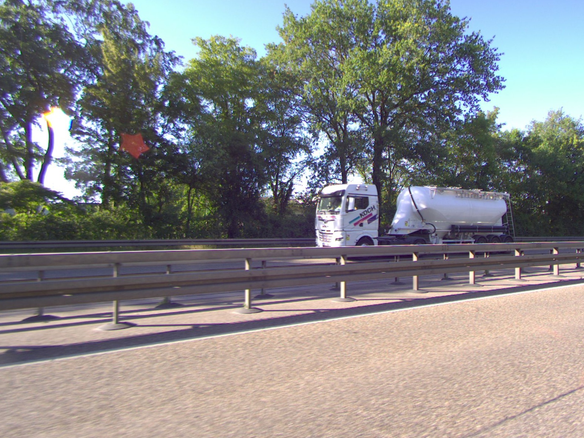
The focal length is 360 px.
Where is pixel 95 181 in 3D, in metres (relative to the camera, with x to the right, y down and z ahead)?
(-10.81, -1.98, 20.92)

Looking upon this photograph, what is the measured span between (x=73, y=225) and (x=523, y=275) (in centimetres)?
2041

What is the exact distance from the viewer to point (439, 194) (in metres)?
19.7

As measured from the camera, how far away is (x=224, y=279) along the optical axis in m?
5.83

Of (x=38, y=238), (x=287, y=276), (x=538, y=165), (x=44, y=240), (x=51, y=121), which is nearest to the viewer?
(x=287, y=276)

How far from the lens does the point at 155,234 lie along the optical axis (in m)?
21.9

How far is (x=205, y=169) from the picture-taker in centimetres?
2106

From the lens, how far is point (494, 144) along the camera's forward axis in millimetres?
36475

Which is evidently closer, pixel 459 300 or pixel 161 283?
pixel 161 283

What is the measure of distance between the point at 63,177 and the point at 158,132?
5546mm

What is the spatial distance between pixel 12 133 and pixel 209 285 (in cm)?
2859

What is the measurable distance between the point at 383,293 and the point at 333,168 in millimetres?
20821

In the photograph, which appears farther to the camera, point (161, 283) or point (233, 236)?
point (233, 236)

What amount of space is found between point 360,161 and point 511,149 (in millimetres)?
18958

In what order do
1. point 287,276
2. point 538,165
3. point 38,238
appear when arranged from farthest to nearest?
point 538,165
point 38,238
point 287,276

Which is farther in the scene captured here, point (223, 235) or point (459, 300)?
point (223, 235)

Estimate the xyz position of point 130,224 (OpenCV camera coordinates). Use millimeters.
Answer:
(-9150, 312, 21338)

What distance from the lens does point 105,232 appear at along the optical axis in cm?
2037

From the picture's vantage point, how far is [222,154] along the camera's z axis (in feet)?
71.8

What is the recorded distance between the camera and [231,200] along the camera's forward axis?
22936mm

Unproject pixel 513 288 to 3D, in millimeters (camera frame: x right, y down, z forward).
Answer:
(4938, 1497, 7793)

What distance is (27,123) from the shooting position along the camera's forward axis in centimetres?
2715

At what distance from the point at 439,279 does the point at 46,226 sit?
62.0ft
